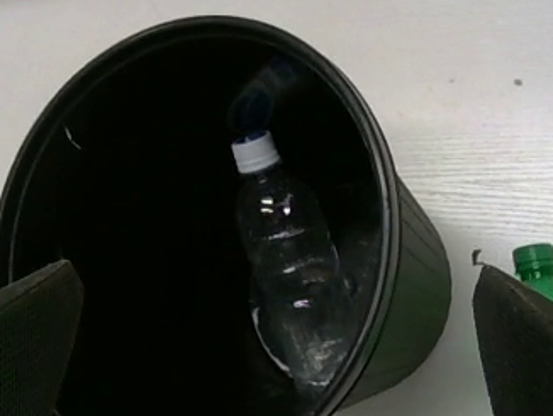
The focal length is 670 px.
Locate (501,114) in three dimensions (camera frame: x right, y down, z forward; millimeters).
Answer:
(187, -78, 544)

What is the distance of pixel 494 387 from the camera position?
0.132 metres

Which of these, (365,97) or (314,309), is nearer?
(314,309)

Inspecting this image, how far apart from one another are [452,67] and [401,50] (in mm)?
51

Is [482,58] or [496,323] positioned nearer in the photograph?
[496,323]

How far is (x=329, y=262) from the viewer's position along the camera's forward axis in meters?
0.487

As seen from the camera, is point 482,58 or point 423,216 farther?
point 482,58

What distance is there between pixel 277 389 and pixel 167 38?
0.937ft

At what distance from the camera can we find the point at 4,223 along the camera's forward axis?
385mm

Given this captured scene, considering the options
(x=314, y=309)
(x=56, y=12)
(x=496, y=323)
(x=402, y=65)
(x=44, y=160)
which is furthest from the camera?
(x=56, y=12)

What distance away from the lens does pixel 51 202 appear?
405 millimetres

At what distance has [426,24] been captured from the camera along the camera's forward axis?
58.8cm

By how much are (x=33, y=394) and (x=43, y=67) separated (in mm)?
722

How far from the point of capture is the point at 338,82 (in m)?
0.308

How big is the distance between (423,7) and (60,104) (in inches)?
13.82

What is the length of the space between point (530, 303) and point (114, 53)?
0.312 metres

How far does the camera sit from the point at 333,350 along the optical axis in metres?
0.494

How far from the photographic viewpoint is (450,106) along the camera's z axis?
0.564m

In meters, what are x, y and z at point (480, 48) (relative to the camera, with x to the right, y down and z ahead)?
(0.176, -0.137, 0.562)

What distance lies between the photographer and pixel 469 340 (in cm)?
52.0

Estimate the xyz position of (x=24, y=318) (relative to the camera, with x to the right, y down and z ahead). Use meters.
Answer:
(-0.046, 0.020, 0.124)

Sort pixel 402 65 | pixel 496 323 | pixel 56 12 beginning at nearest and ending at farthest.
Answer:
pixel 496 323 → pixel 402 65 → pixel 56 12

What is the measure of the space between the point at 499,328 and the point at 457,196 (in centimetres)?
43.3
